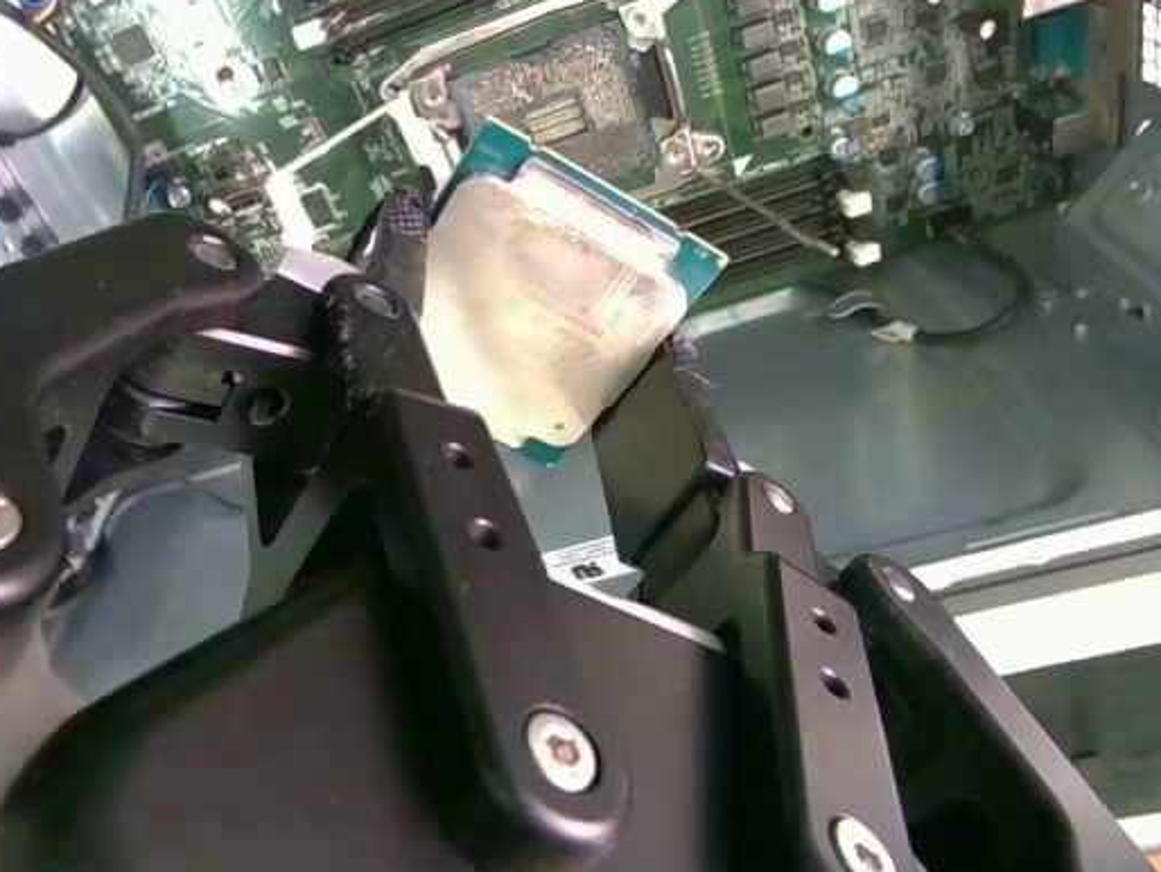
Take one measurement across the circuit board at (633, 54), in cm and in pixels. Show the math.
Real span ≈ 31.7 cm
Edges: (91, 54), (1085, 54)
Span in the image = 1085 - 91 = 994 px
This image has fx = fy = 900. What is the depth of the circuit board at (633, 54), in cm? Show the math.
Distance from the camera = focal length * real span / span in the image = 900 * 31.7 / 994 = 28.7 cm
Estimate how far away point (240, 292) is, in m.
0.101
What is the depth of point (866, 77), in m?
0.293
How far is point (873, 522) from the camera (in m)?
0.241
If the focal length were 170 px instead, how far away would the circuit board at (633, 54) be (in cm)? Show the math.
Distance from the camera = focal length * real span / span in the image = 170 * 31.7 / 994 = 5.4 cm
